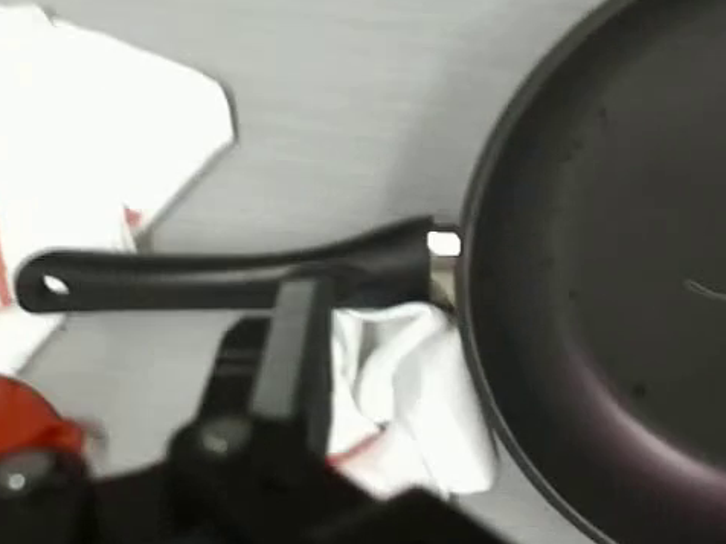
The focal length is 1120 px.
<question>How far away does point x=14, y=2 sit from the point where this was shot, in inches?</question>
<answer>Around 22.7 in.</answer>
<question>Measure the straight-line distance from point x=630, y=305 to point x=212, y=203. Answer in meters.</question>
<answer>Around 0.220 m.</answer>
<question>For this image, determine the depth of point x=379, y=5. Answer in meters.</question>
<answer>Around 0.519 m.</answer>
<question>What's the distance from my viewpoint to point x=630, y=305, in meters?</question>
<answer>Around 0.538 m.</answer>
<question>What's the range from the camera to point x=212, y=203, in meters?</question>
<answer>Around 0.587 m.</answer>
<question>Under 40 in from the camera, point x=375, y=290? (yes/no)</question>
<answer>Yes.</answer>
